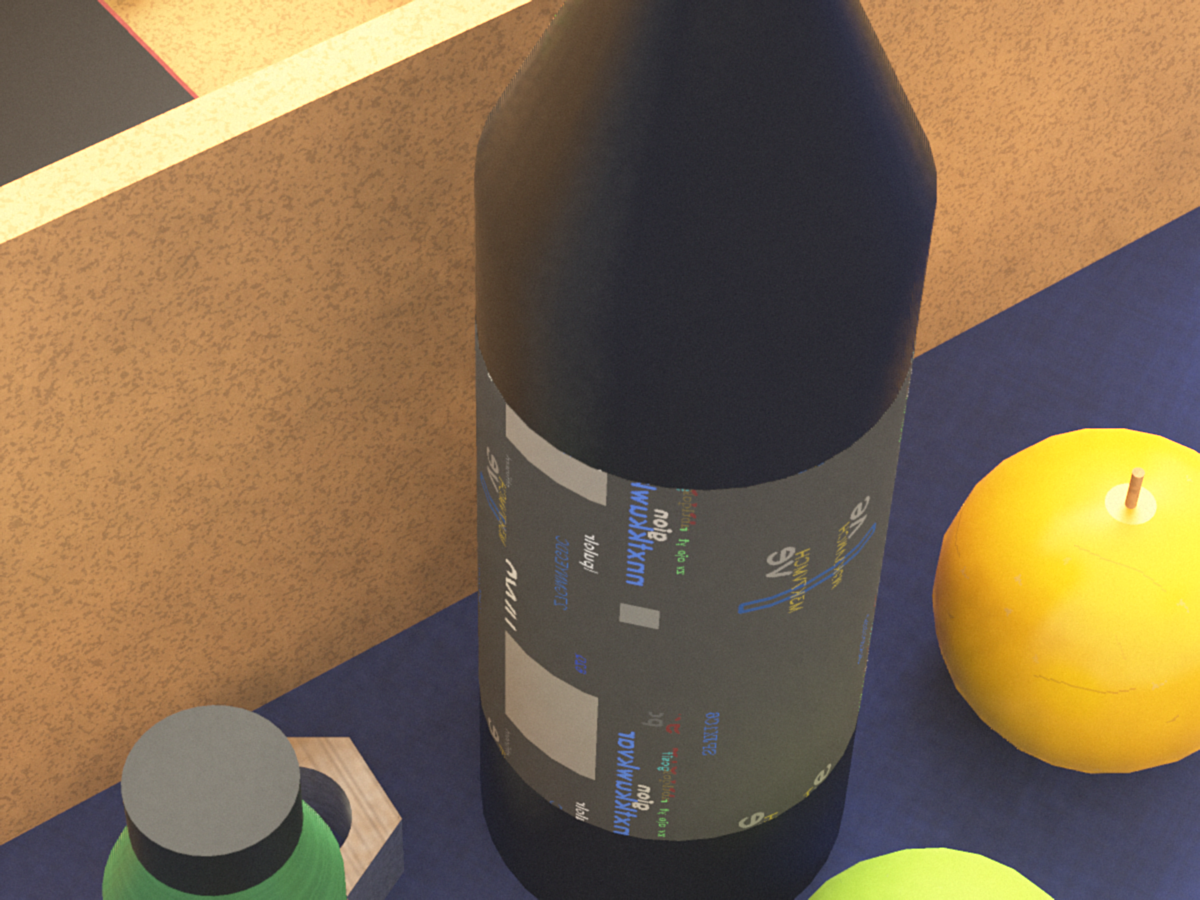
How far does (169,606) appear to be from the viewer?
647mm

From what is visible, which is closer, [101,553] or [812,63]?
[812,63]

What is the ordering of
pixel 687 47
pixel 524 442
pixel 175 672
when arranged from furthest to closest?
pixel 175 672 > pixel 524 442 > pixel 687 47

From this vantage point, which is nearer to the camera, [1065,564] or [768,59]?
[768,59]

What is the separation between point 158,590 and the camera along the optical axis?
641 millimetres

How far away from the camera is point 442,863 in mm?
670

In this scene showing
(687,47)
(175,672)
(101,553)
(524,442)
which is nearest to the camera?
(687,47)

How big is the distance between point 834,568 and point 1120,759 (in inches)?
4.41

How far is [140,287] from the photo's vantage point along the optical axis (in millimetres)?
574

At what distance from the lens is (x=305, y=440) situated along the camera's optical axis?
0.636 meters

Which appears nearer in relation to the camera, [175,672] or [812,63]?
[812,63]

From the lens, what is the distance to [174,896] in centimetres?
55.6

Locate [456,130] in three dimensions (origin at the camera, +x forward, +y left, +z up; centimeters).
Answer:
(59.7, 2.6, 5.8)

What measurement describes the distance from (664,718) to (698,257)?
0.390 feet

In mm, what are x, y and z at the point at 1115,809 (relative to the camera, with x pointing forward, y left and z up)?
(682, -107, -75)

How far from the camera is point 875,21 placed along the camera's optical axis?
653mm

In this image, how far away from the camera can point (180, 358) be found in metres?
0.595

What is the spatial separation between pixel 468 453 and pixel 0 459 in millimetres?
119

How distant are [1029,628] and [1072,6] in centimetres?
13.8

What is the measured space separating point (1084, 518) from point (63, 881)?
0.218 m

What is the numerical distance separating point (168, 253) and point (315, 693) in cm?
15.0

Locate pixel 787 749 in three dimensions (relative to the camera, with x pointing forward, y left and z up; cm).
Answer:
(61.4, -3.5, -5.6)

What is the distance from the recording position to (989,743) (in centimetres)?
69.1
